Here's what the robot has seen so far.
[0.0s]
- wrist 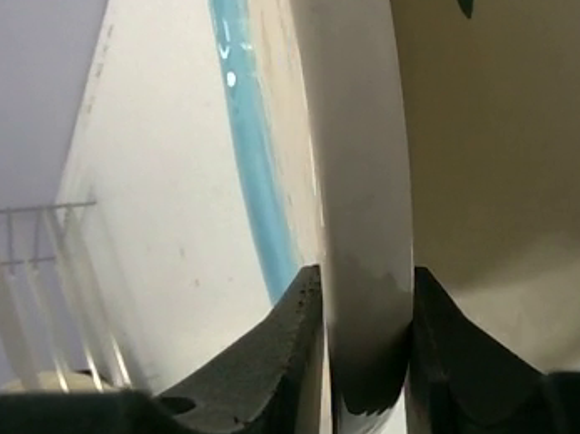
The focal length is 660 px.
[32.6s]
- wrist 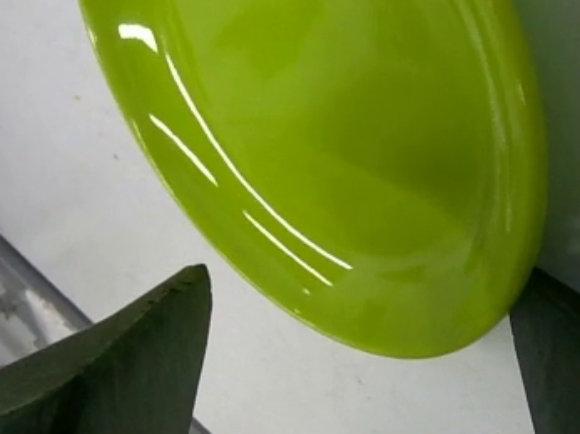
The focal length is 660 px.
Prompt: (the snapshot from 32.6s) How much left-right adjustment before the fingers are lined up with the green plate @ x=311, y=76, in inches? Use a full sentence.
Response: The sideways correction needed to align the end effector with the green plate @ x=311, y=76 is 0.5 in left.

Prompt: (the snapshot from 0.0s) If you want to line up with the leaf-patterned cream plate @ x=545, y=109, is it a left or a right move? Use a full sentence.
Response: For alignment with the leaf-patterned cream plate @ x=545, y=109, the direction of travel is right.

